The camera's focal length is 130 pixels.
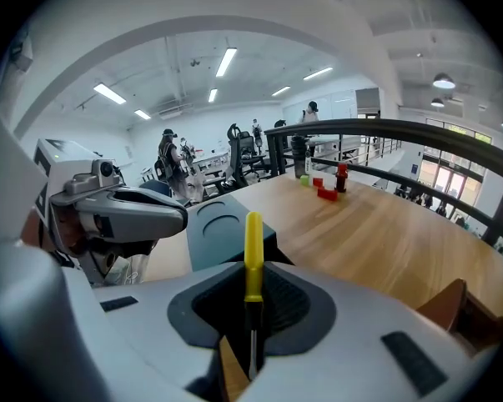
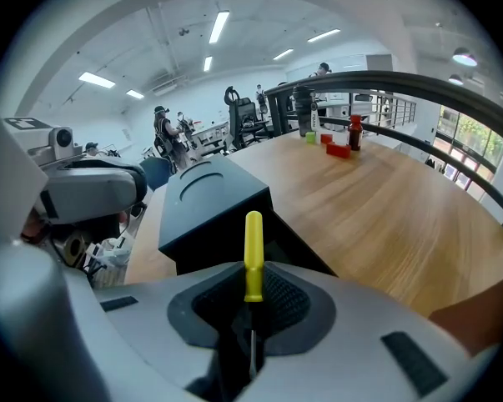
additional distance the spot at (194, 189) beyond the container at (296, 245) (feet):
0.3
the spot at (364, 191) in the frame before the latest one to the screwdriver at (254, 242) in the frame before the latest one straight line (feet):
1.6
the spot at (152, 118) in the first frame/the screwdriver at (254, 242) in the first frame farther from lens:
spot at (152, 118) in the first frame
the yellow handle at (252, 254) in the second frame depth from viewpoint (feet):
0.4
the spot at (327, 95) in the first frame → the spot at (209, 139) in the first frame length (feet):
17.2
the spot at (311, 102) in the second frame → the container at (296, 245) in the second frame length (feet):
1.6
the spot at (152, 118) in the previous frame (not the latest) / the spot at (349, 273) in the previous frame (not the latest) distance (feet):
22.4
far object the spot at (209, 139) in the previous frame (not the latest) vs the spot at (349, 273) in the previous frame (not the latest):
spot at (209, 139) in the previous frame (not the latest)
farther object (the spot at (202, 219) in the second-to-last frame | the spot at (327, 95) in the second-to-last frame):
spot at (327, 95) in the second-to-last frame
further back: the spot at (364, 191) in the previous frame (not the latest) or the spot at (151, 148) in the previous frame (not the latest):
spot at (151, 148) in the previous frame (not the latest)
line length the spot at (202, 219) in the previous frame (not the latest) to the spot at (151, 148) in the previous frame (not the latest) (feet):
20.4
